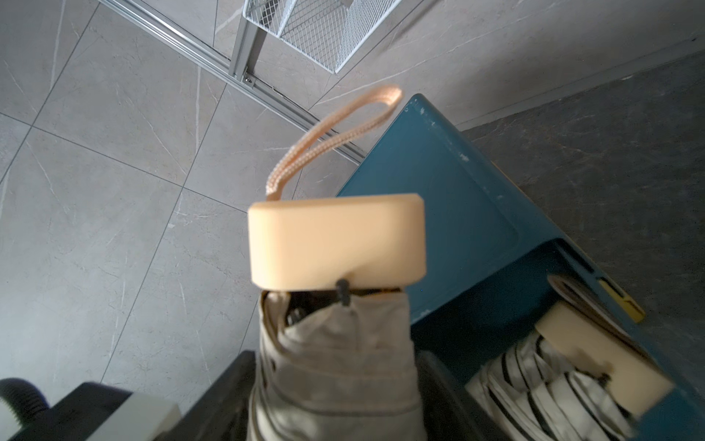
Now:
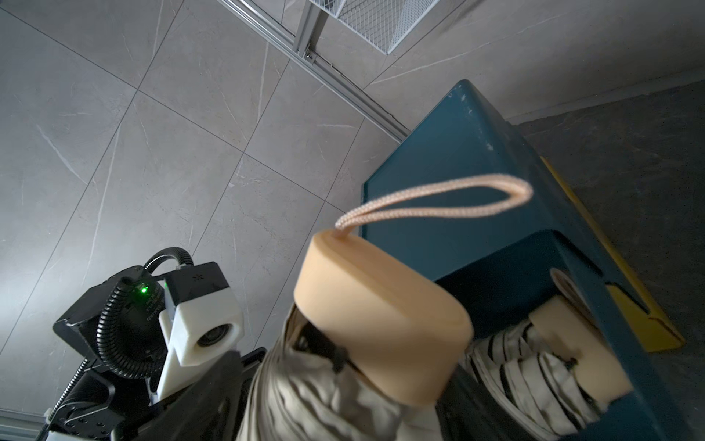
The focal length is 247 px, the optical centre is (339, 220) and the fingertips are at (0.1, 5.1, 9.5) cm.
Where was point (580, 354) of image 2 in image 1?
[611, 368]
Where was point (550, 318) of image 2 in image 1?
[566, 331]
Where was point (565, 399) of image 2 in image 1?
[607, 422]
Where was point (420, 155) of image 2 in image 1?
[387, 171]
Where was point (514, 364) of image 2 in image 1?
[543, 390]
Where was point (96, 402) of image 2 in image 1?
out of view
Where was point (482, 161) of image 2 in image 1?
[460, 172]
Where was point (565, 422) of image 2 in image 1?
out of view
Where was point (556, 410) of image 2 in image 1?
[599, 436]
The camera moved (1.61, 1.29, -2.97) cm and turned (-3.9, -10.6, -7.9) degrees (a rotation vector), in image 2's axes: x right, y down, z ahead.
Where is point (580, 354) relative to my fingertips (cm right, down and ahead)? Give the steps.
Match in image 1: (611, 368)
Lens distortion: small
Without the rotation = (611, 368) rotated by (3.9, 10.6, 7.9) degrees = (690, 426)
Disparity in x = 690 - 580 = 110 px
Pixels from centre = 690 - 339 = 351 px
Depth = (focal length × move right - pixels from centre × move ahead) / disparity = (247 × 1.61 - 351 × (-2.97)) / 110 = (397.67 - (-1042.47)) / 110 = 1440.14 / 110 = 13.1 cm
Right of the camera ≈ 12.8 cm
Down from the camera ≈ 6.6 cm
From the fingertips = (right, down, depth) - fingertips = (12.8, 6.6, 13.1) - (0.1, 5.1, 9.5) = (12.7, 1.5, 3.6) cm
Between the fingers? no
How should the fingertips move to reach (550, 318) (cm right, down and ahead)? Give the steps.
Match in image 1: (566, 331)
Lens distortion: small
Without the rotation = (566, 331) rotated by (3.9, 10.6, 7.9) degrees = (636, 371)
Disparity in x = 636 - 550 = 86 px
Pixels from centre = 636 - 339 = 297 px
Depth = (focal length × move right - pixels from centre × move ahead) / disparity = (247 × 1.61 - 297 × (-2.97)) / 86 = (397.67 - (-882.09)) / 86 = 1279.76 / 86 = 14.9 cm
Right of the camera ≈ 12.8 cm
Down from the camera ≈ 5.5 cm
From the fingertips = (right, down, depth) - fingertips = (12.8, 5.5, 14.9) - (0.1, 5.1, 9.5) = (12.7, 0.4, 5.4) cm
Between the fingers? no
